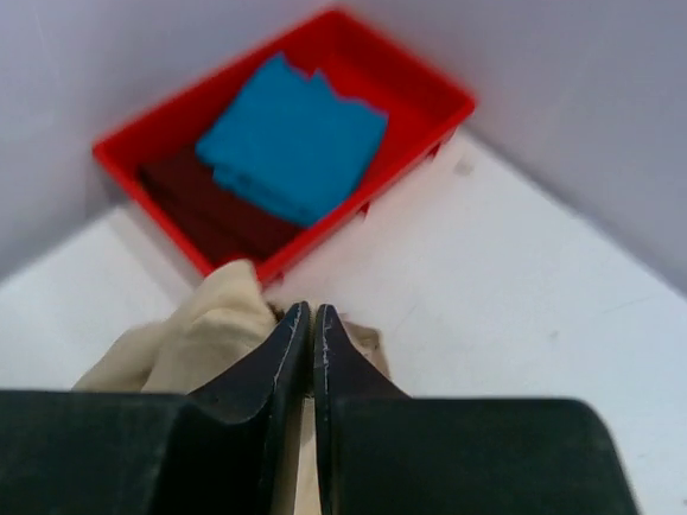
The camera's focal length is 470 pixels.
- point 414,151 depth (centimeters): 60
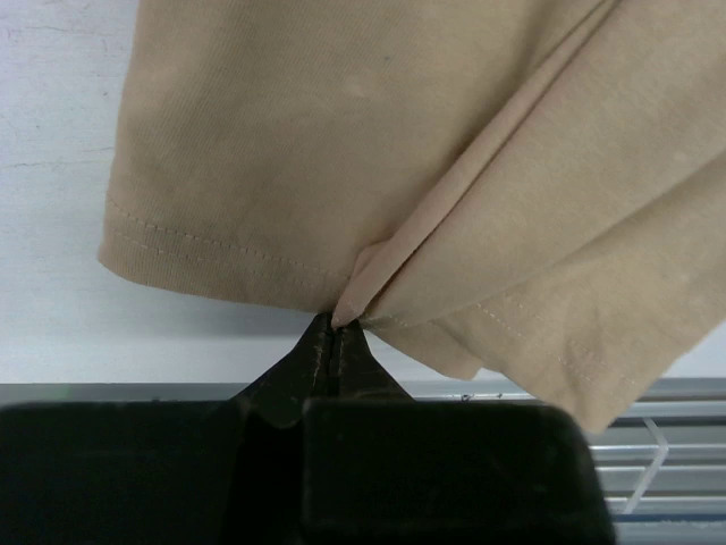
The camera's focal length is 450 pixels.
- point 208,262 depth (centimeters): 13
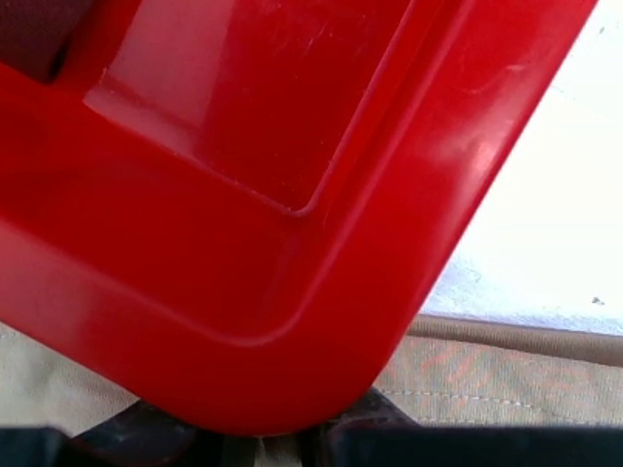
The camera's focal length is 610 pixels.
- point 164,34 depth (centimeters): 14
